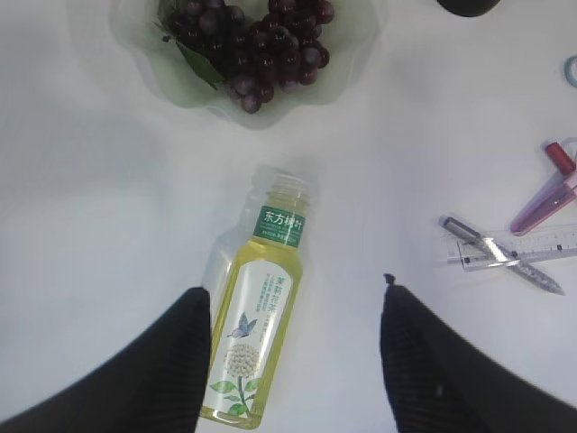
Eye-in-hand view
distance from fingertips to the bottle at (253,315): 23.7 centimeters
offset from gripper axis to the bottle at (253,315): left 3.1 centimeters, down 13.5 centimeters
